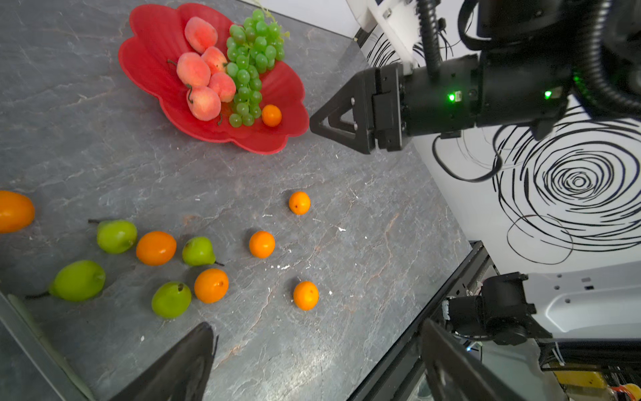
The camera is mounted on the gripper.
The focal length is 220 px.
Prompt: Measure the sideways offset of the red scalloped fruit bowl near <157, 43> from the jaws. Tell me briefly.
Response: 220 millimetres to the left, roughly.

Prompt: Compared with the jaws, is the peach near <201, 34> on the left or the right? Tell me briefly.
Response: Left, judging by the image.

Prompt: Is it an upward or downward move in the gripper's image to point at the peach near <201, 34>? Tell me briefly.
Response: That's a move up.

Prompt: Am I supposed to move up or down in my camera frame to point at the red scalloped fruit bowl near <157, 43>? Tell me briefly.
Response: Up, in its own frame.

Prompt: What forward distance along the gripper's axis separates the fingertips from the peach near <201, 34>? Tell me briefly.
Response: Roughly 337 millimetres.

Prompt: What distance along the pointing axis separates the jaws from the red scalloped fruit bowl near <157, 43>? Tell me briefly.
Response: 305 millimetres in the pointing direction.

